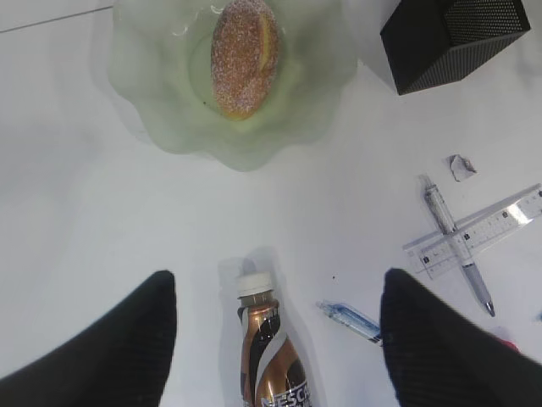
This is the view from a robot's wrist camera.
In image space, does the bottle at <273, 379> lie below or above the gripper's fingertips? Below
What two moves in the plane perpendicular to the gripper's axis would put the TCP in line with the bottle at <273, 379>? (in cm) Left: 0.1 cm, down: 19.1 cm
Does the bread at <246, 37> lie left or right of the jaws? Left
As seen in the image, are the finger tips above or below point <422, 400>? Above
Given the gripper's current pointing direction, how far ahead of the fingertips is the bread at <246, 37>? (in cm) 28.2 cm
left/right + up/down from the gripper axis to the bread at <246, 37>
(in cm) Left: 2.6 cm, up: 6.6 cm
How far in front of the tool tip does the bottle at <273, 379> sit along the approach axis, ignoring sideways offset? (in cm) 15.9 cm
